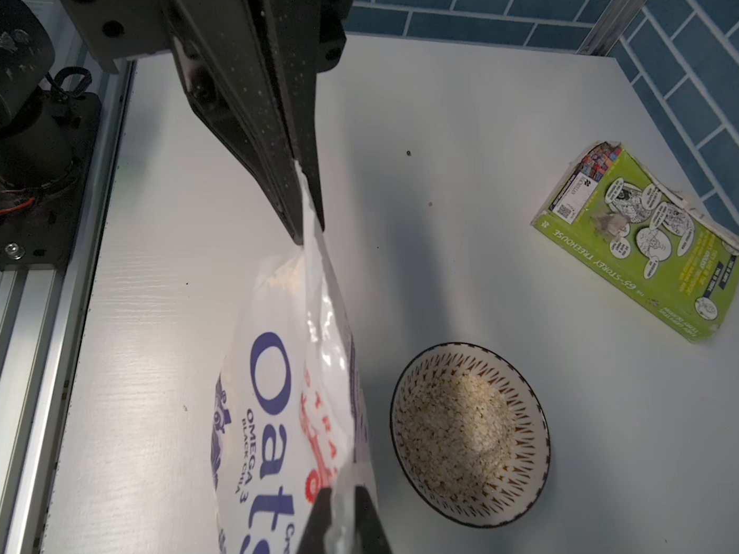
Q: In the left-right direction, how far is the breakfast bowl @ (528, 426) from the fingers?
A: right by 0.147 m
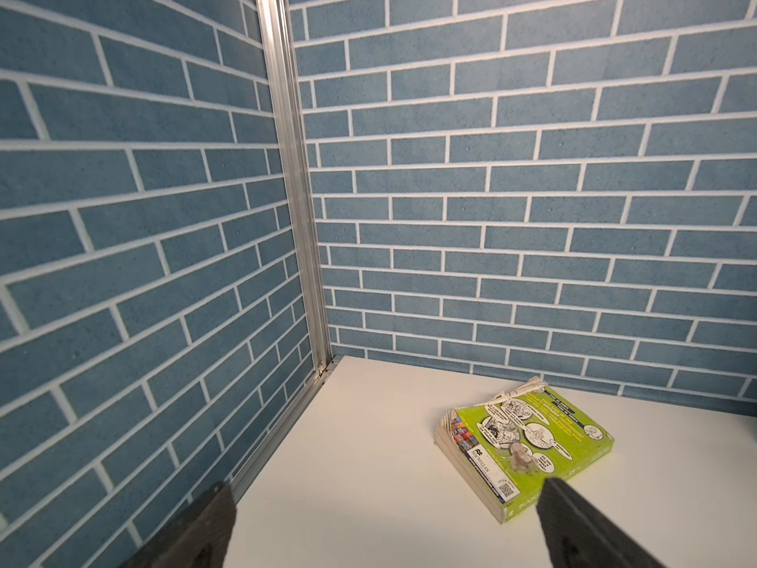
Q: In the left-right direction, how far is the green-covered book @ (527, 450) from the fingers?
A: right by 0.171 m
